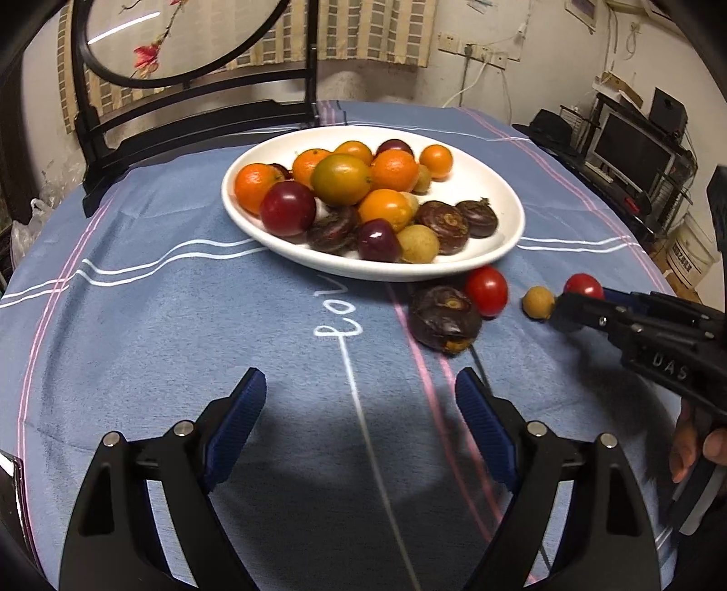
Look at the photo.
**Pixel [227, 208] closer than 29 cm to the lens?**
Yes

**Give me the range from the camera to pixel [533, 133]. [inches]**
33.6 in

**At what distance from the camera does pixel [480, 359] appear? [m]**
0.146 m

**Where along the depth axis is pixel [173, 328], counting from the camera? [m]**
0.142 m

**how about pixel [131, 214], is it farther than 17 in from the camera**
No

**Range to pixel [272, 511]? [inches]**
3.6 in

